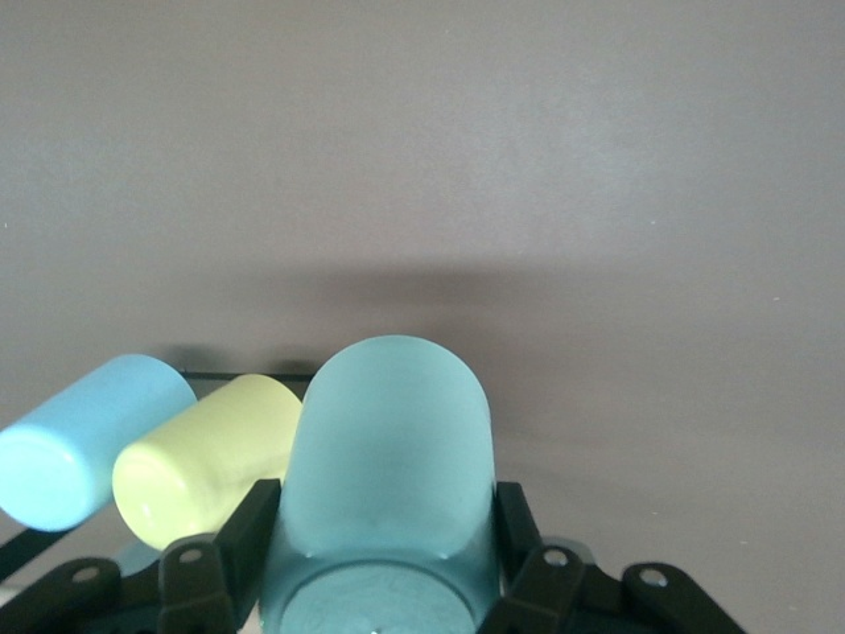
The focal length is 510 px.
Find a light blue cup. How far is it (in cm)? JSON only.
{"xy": [383, 548], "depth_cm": 11.1}
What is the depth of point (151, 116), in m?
0.361
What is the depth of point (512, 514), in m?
0.133
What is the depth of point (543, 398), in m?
0.369
